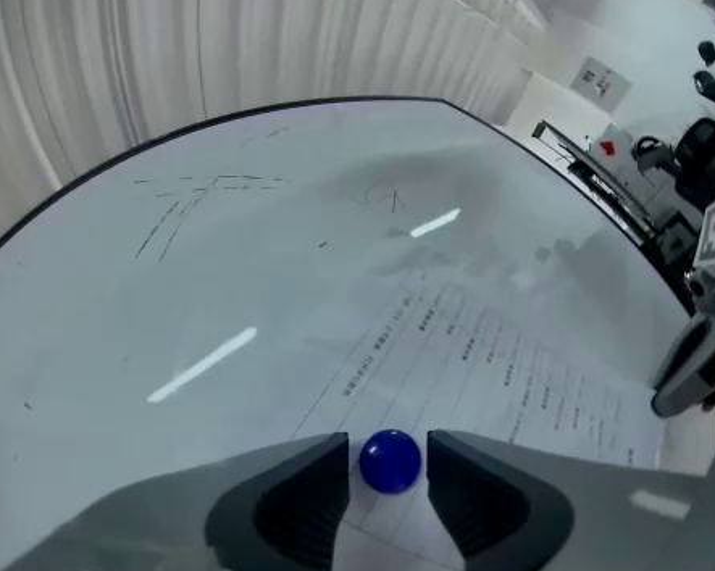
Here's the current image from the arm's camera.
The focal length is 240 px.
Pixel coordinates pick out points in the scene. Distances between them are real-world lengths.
How much distance lies between the spot at 160,299 and the spot at 460,168, point to point? Answer in a sentence.
The distance of the spot at 160,299 from the spot at 460,168 is about 31.1 cm.
What's the distance from my viewpoint to the spot at 331,134? Answer in a sentence.
Seen from the camera, the spot at 331,134 lies at a depth of 25.3 cm.
How far from the spot at 447,518 is the spot at 441,310? Answer in a sentence.
A straight line from the spot at 441,310 to the spot at 447,518 would be 11.4 cm long.
